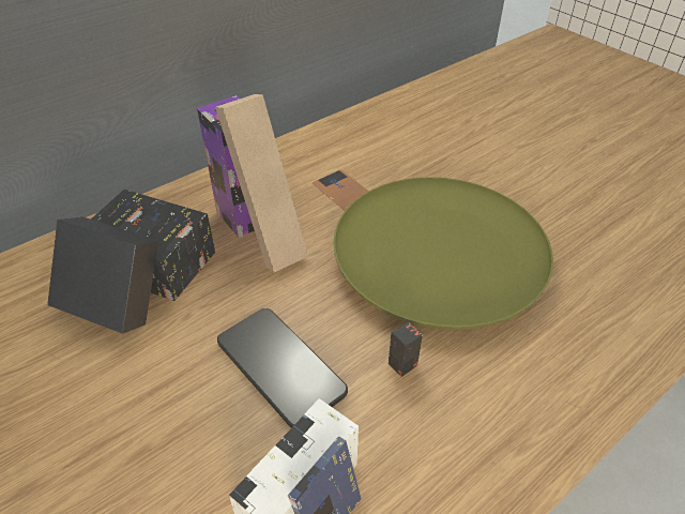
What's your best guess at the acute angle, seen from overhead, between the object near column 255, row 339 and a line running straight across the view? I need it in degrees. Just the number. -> 49
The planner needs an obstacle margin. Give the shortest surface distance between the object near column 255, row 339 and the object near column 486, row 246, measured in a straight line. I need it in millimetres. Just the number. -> 84
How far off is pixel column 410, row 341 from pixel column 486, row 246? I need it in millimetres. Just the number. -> 231
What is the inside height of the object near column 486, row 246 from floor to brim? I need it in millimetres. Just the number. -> 24
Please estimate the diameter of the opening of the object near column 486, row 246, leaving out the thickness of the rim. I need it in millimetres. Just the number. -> 263
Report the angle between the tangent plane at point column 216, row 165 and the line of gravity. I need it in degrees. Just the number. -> 0
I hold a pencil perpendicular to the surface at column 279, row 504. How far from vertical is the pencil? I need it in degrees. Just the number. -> 0
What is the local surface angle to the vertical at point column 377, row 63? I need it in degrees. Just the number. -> 0
